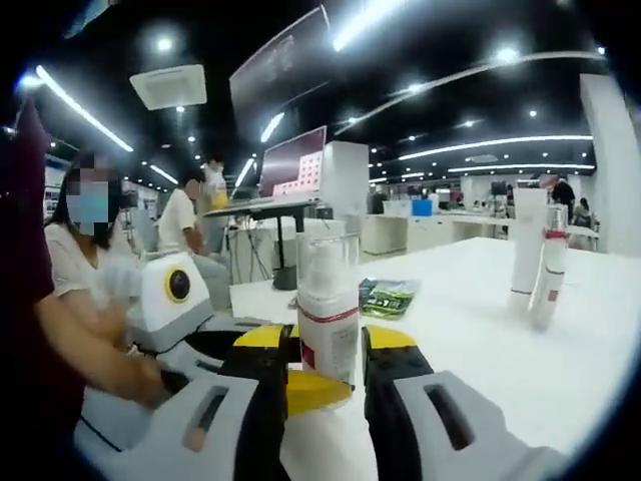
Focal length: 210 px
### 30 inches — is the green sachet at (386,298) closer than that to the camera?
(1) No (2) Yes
2

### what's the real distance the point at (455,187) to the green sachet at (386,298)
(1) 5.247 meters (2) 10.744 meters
1

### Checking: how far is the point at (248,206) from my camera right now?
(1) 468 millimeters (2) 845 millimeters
1

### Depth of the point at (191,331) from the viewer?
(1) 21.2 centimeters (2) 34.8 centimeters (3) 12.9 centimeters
3

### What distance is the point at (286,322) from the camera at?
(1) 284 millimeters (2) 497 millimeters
1

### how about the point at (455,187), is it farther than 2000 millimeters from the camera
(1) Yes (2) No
1

